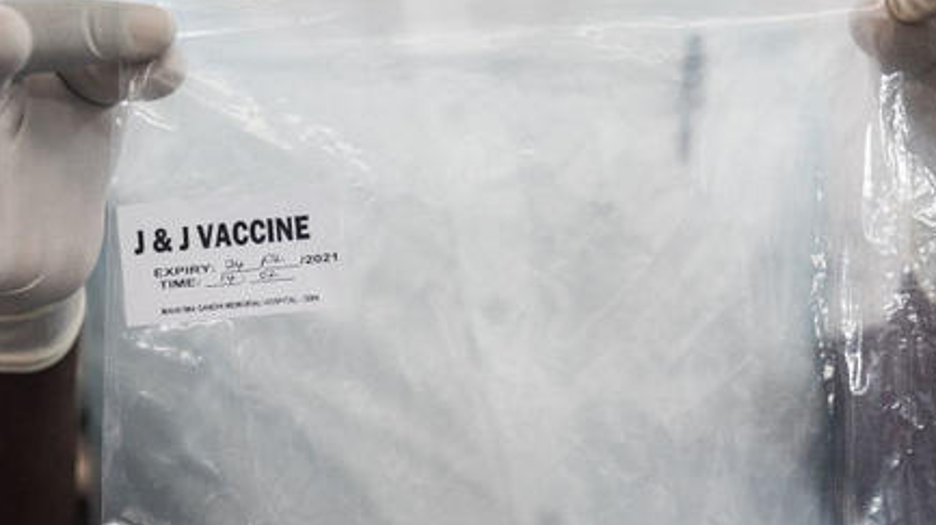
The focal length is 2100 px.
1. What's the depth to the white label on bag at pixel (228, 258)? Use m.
Approximately 0.622 metres.
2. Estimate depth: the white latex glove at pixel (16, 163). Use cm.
Approximately 61.1 centimetres.
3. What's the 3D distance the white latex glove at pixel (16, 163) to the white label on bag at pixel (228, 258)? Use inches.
Approximately 2.6 inches.
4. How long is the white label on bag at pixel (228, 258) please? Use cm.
Approximately 6.6 centimetres.
